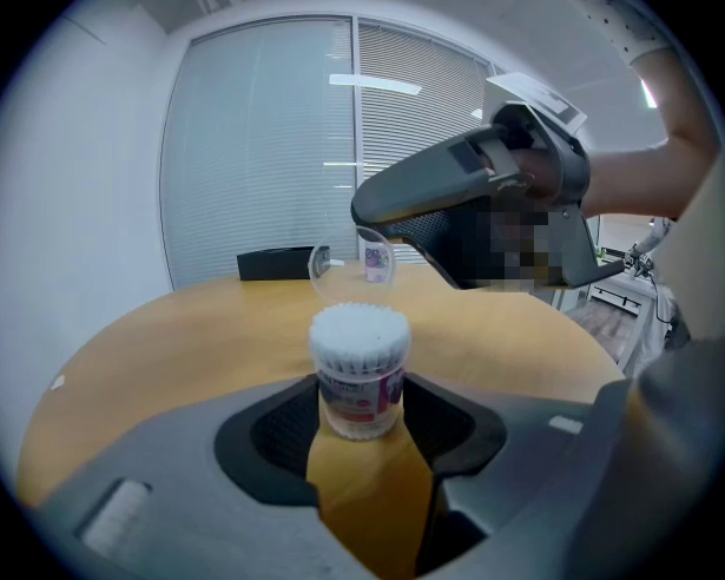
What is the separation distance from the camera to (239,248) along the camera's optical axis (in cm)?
76.3

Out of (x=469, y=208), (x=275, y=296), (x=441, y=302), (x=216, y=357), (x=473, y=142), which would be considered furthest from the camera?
(x=275, y=296)

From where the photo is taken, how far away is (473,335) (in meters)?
0.206

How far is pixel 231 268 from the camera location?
0.781 m

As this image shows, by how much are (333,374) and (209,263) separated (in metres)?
1.035

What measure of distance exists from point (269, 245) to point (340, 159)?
54.4 centimetres

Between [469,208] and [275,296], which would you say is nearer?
[469,208]

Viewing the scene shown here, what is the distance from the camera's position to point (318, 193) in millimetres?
773

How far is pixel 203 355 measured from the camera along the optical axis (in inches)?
6.43

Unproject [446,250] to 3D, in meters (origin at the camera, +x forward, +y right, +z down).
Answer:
(0.124, 0.063, -0.030)

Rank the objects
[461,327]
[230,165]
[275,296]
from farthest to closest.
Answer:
[230,165] > [275,296] > [461,327]

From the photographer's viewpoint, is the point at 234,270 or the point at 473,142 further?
the point at 234,270

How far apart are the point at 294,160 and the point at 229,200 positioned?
0.367 m

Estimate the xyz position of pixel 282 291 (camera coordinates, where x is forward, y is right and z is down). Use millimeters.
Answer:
(395, -188, 4)

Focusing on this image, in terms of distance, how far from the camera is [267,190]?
0.711 meters

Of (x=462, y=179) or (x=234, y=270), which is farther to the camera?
(x=234, y=270)

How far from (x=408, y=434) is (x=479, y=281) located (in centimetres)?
12.1

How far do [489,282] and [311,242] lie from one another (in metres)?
0.831

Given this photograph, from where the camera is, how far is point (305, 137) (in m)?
0.667

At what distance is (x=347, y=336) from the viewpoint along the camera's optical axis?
0.259 feet

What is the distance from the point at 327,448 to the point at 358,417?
37 mm

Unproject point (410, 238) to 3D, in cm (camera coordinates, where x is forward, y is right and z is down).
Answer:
(12.7, 3.6, -3.8)

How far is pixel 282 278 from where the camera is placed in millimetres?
501
